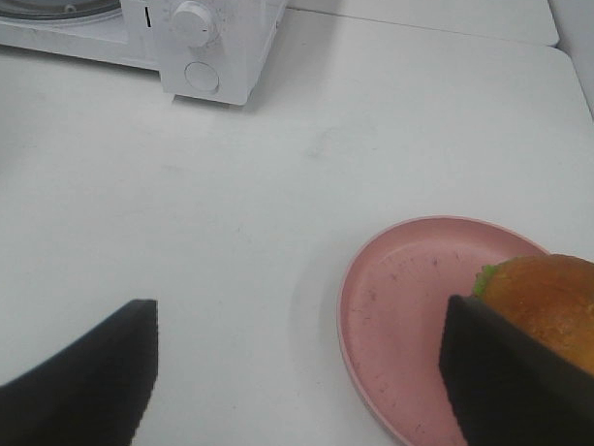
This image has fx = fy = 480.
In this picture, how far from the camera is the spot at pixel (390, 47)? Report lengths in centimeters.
63.1 cm

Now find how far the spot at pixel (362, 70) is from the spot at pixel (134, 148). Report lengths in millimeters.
292 mm

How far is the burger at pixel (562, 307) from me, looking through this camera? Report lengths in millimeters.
281 mm

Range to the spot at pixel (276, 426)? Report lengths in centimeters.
33.6 cm

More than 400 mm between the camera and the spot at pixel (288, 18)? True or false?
True

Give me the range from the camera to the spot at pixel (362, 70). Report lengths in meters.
0.596 m

